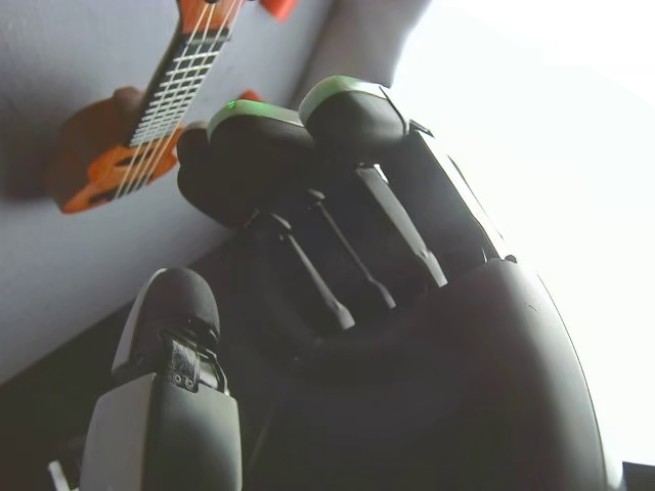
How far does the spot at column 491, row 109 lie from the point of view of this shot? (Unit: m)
It's about 0.414 m away.
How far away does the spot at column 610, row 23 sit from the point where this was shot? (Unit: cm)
The camera is 31.1 cm from the spot at column 610, row 23.
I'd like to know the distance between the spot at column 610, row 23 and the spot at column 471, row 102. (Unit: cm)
It's about 15.0 cm.
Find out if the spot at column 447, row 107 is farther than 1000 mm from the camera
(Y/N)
N
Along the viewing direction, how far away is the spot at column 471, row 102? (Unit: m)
It's roughly 0.421 m from the lens.
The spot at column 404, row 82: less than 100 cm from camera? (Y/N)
Y
